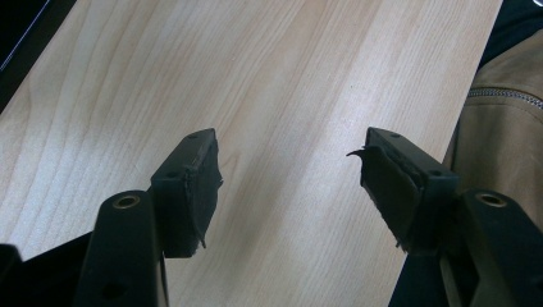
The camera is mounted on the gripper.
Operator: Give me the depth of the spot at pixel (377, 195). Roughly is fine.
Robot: Close to 9cm.
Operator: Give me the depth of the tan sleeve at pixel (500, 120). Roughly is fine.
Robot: Close to 21cm.
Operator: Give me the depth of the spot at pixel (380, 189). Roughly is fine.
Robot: Close to 9cm.
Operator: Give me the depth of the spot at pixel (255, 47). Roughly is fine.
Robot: Close to 17cm.
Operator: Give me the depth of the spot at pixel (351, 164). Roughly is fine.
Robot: Close to 18cm.
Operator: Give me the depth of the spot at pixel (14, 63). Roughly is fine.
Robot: Close to 15cm.
